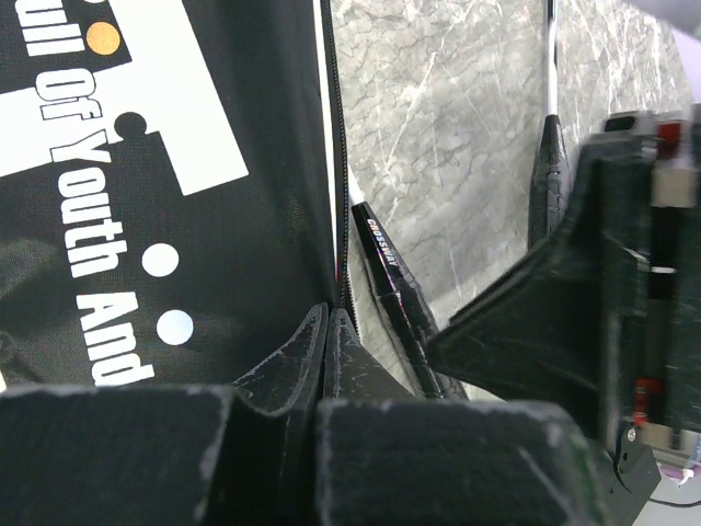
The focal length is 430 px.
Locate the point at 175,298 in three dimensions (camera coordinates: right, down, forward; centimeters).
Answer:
(-7.1, 1.3, 17.5)

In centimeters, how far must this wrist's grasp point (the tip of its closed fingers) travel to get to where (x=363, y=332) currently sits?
9.2

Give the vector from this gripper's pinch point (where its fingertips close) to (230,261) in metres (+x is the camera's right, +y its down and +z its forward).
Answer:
(-0.045, -0.020, 0.035)

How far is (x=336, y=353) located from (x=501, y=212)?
0.234 m

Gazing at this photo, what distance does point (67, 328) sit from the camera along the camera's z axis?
15.8 centimetres

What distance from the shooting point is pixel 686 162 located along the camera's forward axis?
0.100 m

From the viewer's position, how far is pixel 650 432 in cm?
12.8

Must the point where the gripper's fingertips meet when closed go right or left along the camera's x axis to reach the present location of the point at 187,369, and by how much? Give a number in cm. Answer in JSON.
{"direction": "left", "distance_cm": 6.0}

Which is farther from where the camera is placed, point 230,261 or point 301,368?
point 230,261

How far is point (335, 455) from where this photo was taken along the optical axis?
3.2cm

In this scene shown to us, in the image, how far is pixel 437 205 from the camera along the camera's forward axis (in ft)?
0.887

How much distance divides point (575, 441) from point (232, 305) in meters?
0.167

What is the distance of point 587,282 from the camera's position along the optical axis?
0.128 meters

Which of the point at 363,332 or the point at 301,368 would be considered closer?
the point at 301,368

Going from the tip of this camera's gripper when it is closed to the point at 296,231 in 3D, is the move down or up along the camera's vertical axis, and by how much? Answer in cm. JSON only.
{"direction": "up", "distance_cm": 3.3}

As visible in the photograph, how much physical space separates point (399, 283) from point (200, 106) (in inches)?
5.07

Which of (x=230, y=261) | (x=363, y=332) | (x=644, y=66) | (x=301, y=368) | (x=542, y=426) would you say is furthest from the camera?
(x=644, y=66)

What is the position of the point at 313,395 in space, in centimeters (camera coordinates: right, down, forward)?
(-0.6, 2.3, 7.8)

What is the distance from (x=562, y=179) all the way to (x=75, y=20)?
0.295m

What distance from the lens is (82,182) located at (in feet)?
0.526

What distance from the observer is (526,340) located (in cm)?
15.0

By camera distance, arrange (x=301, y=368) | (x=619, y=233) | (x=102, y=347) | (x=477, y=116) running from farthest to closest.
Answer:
1. (x=477, y=116)
2. (x=102, y=347)
3. (x=619, y=233)
4. (x=301, y=368)

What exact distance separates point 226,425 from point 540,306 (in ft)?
0.423

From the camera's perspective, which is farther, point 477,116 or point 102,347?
point 477,116

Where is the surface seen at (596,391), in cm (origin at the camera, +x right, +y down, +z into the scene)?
(8.0, 4.1, 13.7)

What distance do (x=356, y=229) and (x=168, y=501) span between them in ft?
0.706

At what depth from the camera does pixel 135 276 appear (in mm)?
169
